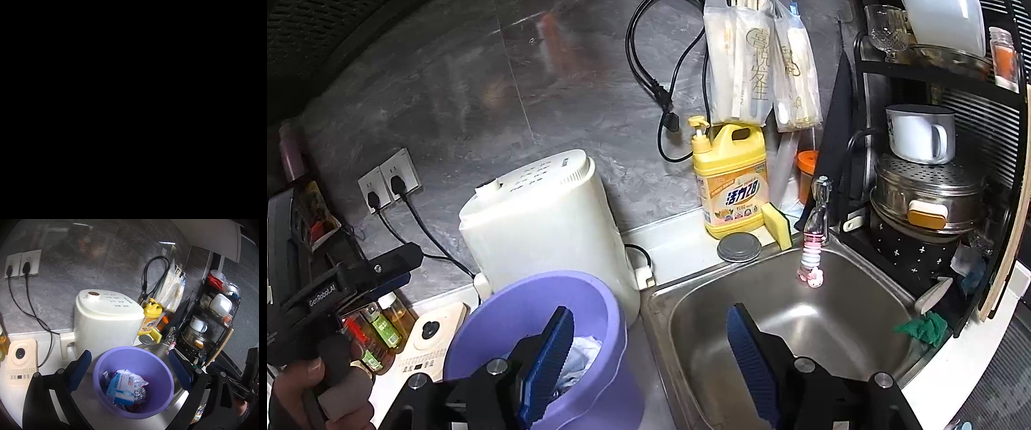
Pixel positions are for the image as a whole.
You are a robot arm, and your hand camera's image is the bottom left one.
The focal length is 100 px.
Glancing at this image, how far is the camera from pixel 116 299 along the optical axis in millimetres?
316

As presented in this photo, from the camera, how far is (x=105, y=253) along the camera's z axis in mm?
310

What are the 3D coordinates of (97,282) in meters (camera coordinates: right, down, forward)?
(-0.128, -0.168, 0.373)

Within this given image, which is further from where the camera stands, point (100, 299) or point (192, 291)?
point (192, 291)

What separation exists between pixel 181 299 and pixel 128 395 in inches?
26.12

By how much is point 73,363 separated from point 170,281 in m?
0.60

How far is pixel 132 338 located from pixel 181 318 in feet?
1.73

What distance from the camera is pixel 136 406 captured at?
221 millimetres

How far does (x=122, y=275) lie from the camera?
1.363ft

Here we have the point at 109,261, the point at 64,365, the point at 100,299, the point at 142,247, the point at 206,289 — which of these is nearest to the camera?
the point at 100,299

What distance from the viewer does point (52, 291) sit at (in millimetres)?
276

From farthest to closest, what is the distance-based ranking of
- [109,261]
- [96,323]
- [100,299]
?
[109,261] > [100,299] > [96,323]

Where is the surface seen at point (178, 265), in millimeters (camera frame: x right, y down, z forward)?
(352, -408, 561)

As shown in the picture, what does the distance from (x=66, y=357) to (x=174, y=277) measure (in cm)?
67.7

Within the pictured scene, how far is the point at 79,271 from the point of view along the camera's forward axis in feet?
0.99

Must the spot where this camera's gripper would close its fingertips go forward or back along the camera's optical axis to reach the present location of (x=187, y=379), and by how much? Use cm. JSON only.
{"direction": "back", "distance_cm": 6.4}

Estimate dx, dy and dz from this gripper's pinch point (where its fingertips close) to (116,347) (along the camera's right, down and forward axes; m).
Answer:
(-0.033, 0.030, 0.128)

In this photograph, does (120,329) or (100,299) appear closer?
(120,329)

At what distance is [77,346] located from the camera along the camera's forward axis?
0.932 feet

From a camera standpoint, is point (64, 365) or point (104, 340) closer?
point (104, 340)

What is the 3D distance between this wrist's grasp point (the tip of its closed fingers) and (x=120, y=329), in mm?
119

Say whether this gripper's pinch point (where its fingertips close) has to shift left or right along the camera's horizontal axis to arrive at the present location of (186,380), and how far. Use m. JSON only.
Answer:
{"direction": "right", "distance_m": 0.051}

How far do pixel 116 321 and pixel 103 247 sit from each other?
30.1cm

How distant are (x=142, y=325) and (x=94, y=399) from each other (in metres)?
0.46

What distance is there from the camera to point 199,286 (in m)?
0.55

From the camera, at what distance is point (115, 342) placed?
0.862 ft

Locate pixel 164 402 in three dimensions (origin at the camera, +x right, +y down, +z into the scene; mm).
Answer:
(79, 178, 162)
